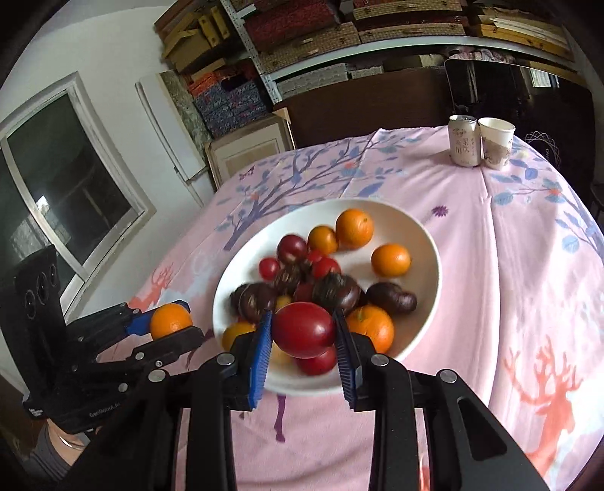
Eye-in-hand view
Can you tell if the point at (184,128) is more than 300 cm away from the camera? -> no
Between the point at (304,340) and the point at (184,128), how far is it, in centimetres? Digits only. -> 168.6
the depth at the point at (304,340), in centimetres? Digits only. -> 10.6
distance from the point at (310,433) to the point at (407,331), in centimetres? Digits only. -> 12.1
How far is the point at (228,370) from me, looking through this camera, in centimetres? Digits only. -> 7.3
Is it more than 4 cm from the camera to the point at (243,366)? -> yes
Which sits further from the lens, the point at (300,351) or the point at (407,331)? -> point at (407,331)
